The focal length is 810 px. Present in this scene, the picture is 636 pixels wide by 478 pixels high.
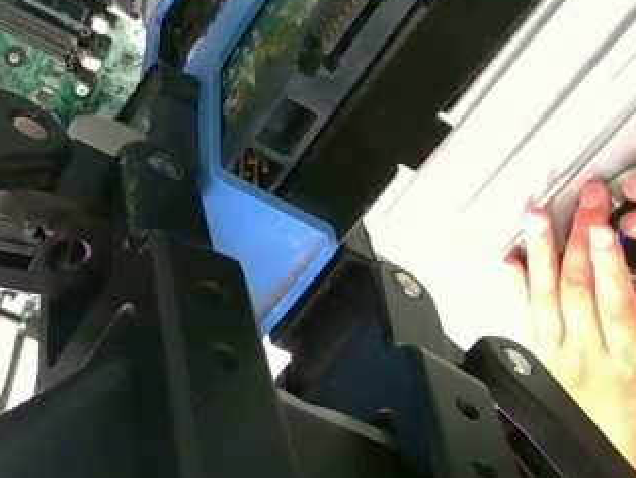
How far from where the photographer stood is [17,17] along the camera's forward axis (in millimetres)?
379

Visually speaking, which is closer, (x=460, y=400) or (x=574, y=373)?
(x=460, y=400)

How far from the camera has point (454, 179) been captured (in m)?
0.495

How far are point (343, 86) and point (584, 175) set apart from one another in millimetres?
416

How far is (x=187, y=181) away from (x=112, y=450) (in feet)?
0.168

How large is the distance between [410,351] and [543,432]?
0.072 feet

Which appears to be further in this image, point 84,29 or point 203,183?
point 84,29

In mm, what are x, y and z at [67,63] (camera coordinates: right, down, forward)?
(-127, -89, 392)

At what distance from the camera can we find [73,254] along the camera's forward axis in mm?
112

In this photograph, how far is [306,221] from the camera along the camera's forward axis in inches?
5.13

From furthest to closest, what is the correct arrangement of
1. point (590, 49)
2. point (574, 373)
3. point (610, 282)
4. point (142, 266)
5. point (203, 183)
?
point (574, 373) → point (610, 282) → point (590, 49) → point (203, 183) → point (142, 266)

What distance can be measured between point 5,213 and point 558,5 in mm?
393

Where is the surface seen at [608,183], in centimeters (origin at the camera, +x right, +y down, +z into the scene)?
(17.0, -3.4, 50.5)

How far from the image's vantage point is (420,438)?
0.098 m

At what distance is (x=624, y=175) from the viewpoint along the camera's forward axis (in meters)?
0.501

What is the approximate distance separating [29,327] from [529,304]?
31.8cm

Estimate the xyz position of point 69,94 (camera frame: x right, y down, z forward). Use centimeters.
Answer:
(-13.2, -7.7, 41.2)

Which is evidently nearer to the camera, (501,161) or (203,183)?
(203,183)

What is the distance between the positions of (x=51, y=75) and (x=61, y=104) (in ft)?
0.055

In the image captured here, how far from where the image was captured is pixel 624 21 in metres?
0.448

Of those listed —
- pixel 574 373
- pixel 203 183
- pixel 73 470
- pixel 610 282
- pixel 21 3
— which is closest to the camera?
pixel 73 470

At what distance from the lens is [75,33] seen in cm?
38.4

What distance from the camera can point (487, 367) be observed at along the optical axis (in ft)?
0.415
